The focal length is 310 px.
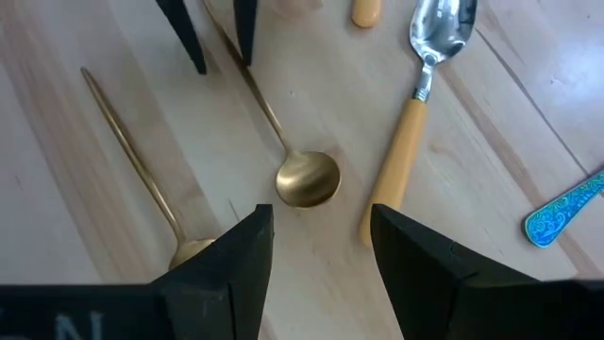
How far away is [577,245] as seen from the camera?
188 mm

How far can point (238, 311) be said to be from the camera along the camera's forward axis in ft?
0.20

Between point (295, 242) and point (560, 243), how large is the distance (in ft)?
0.54

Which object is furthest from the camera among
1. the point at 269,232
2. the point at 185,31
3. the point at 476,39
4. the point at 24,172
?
the point at 476,39

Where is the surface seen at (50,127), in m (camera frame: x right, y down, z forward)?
(-0.161, -0.025, 0.196)

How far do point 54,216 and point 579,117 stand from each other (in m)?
0.35

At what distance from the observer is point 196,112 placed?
0.656ft

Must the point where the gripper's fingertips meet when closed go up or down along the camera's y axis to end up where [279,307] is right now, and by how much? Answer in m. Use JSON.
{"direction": "down", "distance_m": 0.062}

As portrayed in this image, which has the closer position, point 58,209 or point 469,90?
point 58,209

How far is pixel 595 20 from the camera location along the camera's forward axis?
0.728 ft

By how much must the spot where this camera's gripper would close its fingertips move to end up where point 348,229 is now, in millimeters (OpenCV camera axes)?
(19, 19, 78)

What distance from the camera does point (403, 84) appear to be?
207 mm

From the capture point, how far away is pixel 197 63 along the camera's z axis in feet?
0.59

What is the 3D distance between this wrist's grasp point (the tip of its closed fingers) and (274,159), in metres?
0.09

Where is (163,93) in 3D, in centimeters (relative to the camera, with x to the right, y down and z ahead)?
(-9.0, -4.8, 20.2)

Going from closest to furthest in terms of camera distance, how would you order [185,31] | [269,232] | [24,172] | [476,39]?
[269,232] < [185,31] < [24,172] < [476,39]

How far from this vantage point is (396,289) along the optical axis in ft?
0.28

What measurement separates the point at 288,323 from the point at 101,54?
21.3 centimetres

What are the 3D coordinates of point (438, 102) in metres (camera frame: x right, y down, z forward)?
(0.094, -0.044, 0.206)

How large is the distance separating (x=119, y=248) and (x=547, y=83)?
0.989ft

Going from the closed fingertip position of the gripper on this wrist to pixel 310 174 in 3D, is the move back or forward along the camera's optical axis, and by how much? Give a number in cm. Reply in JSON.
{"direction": "forward", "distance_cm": 7.9}

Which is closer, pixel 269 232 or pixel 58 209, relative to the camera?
pixel 269 232

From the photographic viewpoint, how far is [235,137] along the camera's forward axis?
0.20 m

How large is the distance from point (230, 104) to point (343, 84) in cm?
7.6

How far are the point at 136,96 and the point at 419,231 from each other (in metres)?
0.19

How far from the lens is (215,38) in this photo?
0.21 m
